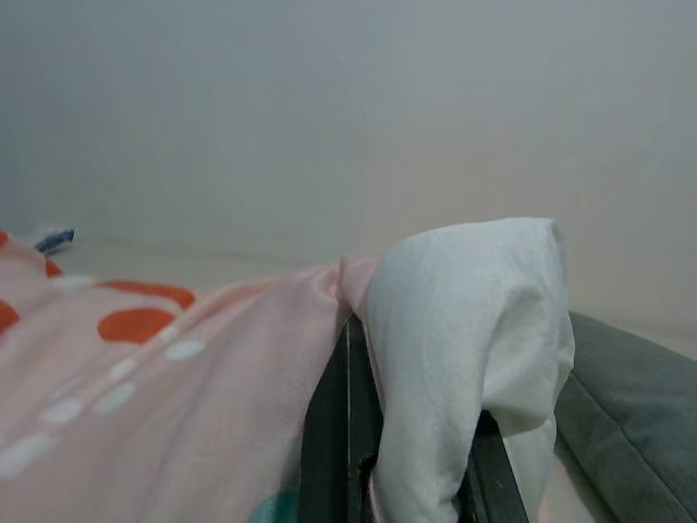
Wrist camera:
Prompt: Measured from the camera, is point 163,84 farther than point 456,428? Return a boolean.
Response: True

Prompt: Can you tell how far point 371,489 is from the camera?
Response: 6.4cm.

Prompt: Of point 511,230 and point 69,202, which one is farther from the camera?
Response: Point 69,202.

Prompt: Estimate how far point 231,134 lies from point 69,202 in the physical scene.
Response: 38.7cm.

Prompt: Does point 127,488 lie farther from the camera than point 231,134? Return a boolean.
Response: False

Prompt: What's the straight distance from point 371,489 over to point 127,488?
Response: 6.1cm.

